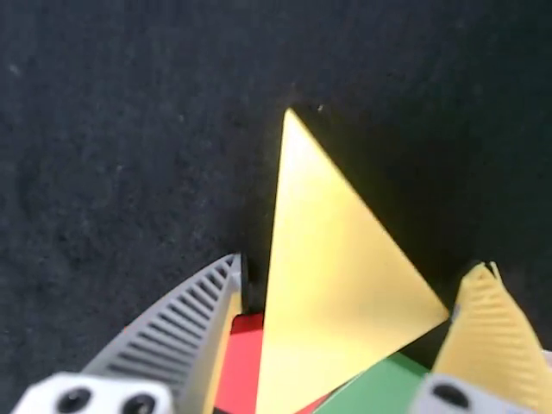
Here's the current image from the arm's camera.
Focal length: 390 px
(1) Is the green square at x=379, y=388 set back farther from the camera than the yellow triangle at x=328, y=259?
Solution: yep
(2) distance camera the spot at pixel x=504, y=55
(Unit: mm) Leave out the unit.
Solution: 81
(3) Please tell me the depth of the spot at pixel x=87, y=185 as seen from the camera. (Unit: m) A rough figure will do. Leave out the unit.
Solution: 0.10
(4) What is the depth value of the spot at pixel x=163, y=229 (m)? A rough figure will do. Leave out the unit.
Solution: 0.11
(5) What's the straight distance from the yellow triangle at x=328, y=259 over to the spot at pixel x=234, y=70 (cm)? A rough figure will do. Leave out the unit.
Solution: 5
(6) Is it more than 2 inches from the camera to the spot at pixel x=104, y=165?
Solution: yep
